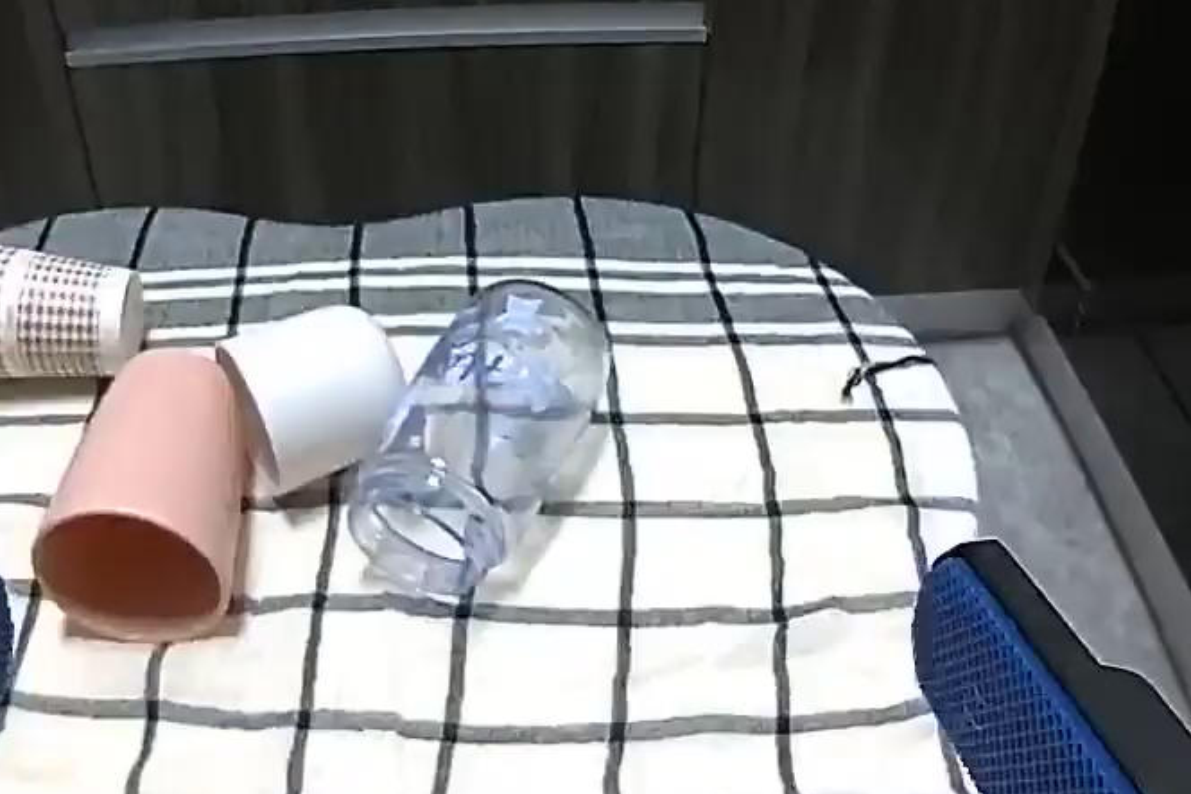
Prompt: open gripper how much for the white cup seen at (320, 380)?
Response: 6.6 centimeters

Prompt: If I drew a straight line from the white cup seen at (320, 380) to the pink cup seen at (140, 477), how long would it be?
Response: 8.6 centimeters

